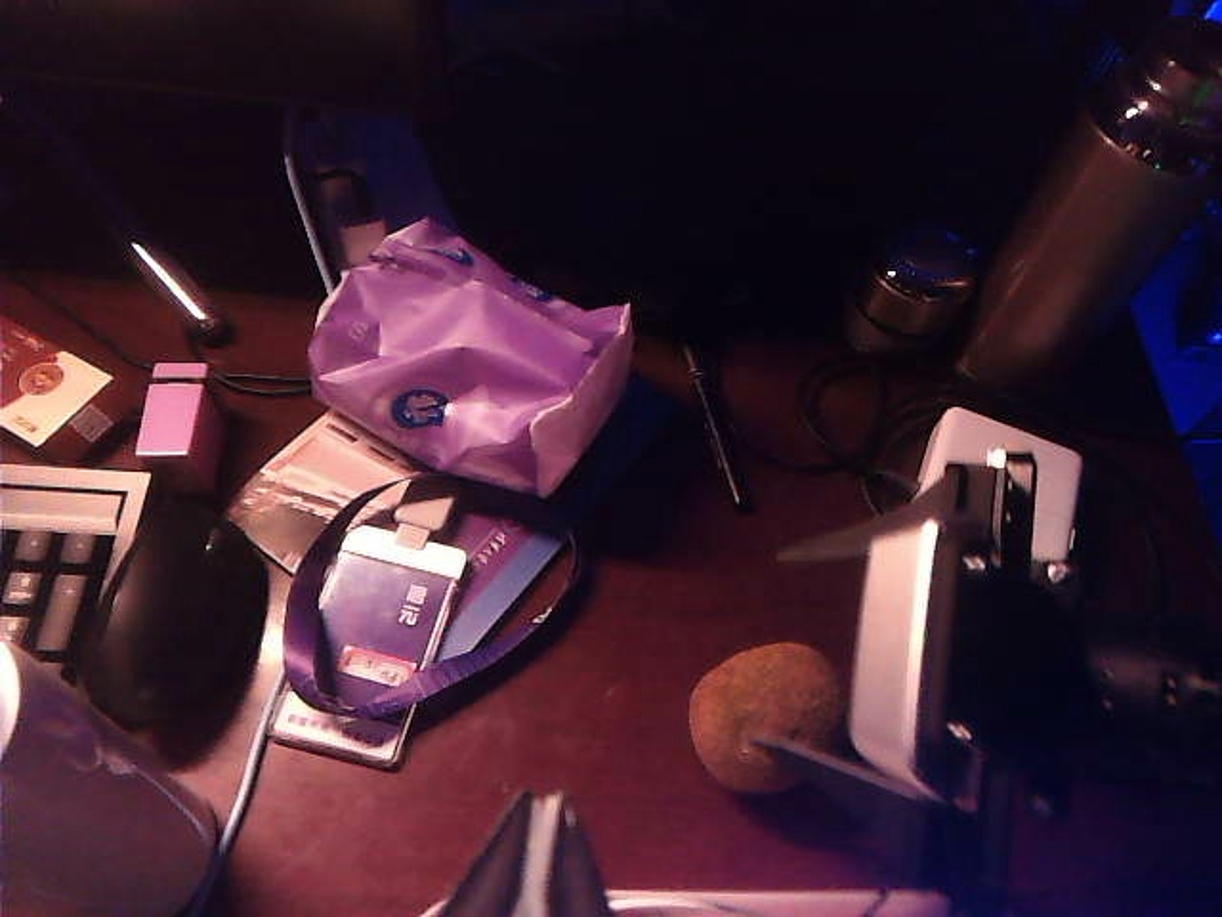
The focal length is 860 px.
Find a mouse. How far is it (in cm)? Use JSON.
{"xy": [176, 629], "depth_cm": 37.2}
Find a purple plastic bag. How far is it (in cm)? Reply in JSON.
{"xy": [482, 373], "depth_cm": 40.5}
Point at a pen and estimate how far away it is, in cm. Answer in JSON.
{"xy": [707, 386], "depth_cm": 51.4}
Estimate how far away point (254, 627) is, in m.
0.410
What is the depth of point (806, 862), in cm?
38.4
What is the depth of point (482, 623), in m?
0.423
